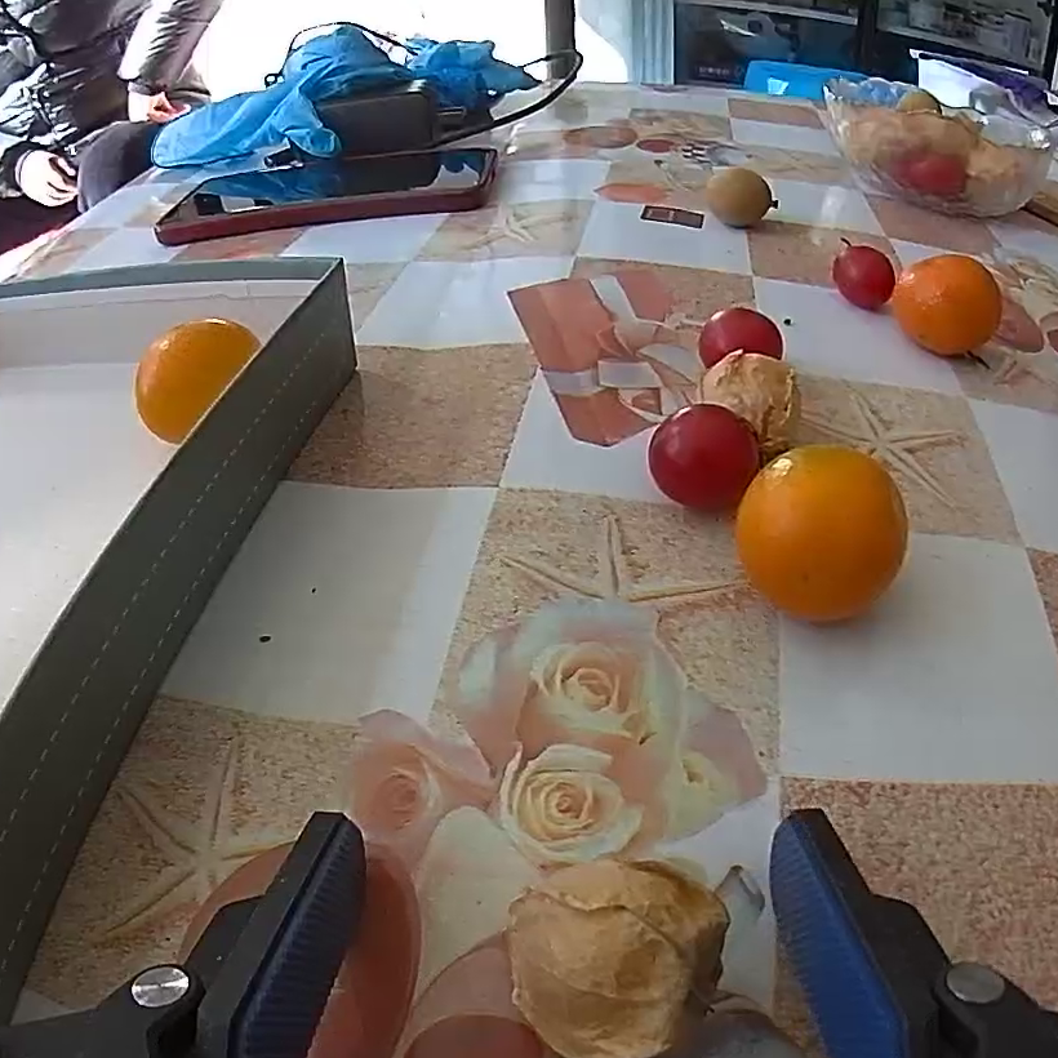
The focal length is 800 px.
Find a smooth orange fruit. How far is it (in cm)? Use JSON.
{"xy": [817, 520], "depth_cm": 13.5}
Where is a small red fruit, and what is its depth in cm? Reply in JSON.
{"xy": [702, 449], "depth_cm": 16.3}
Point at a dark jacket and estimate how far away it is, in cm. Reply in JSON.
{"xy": [29, 83], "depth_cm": 82.7}
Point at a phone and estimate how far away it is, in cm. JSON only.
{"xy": [423, 182], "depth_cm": 31.2}
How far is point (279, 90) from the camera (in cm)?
34.1
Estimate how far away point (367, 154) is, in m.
0.35
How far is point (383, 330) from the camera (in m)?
0.23
